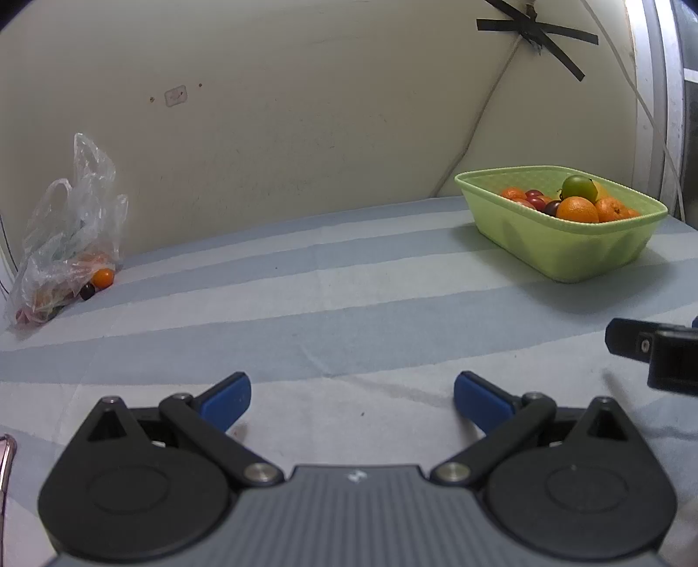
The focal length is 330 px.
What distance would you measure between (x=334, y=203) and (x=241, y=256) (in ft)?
0.527

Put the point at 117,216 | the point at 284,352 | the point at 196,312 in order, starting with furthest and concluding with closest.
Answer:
the point at 117,216 → the point at 196,312 → the point at 284,352

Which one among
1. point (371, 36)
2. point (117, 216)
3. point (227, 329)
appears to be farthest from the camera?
point (117, 216)

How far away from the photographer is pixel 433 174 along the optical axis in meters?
0.423

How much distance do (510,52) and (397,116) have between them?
7.92 inches

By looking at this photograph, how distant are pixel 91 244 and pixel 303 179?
1.065 ft

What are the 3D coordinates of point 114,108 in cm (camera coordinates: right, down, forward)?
(-35.2, -27.8, 31.2)

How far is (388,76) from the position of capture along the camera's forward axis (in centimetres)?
34.3

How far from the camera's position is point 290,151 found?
391 millimetres

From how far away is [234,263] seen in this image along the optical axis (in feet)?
1.075

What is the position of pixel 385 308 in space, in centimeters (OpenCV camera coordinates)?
(1.9, 0.6, 21.7)

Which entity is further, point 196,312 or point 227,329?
point 196,312

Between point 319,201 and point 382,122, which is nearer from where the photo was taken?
point 382,122

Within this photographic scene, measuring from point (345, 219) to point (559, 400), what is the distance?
323mm

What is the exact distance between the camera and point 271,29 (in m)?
0.294

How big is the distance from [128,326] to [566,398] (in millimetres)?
343

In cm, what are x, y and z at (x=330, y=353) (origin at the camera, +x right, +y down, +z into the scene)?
(-1.5, 3.2, 18.8)

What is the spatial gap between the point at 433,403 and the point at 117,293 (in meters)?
0.382

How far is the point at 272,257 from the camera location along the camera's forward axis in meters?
0.321

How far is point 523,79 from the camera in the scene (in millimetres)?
340

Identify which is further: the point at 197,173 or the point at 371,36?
the point at 197,173

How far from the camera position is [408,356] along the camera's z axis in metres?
0.176

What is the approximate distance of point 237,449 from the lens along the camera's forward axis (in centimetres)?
6.7
